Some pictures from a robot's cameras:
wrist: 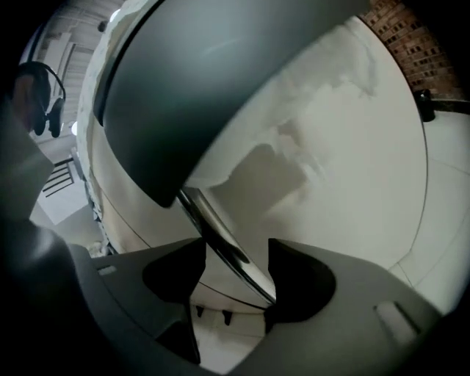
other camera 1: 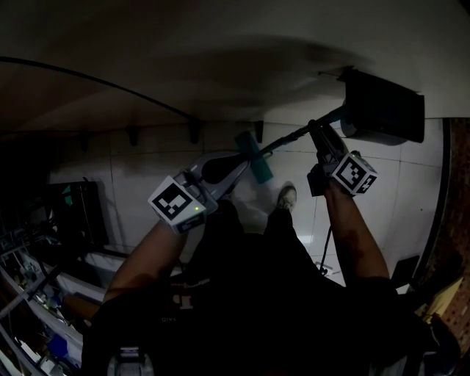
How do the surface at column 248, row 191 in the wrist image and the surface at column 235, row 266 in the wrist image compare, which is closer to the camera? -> The surface at column 235, row 266 in the wrist image, it seems.
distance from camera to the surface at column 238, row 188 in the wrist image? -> That's 0.183 m.
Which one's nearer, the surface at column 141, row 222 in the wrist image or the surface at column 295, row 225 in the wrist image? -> Pretty sure it's the surface at column 295, row 225 in the wrist image.
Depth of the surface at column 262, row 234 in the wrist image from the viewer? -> Depth: 0.205 m.
